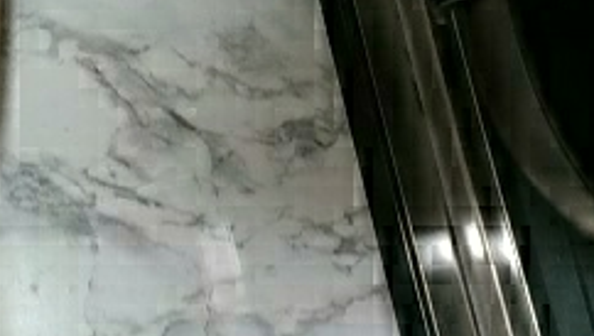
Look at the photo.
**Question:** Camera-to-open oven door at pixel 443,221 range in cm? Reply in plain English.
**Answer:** From where the picture was taken, the open oven door at pixel 443,221 is about 22.8 cm away.

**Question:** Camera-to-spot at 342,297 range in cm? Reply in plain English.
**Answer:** From where the picture was taken, the spot at 342,297 is about 25.7 cm away.

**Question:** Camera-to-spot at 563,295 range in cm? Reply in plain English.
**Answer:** From where the picture was taken, the spot at 563,295 is about 24.3 cm away.

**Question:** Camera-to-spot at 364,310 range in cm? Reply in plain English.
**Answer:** From where the picture was taken, the spot at 364,310 is about 25.8 cm away.

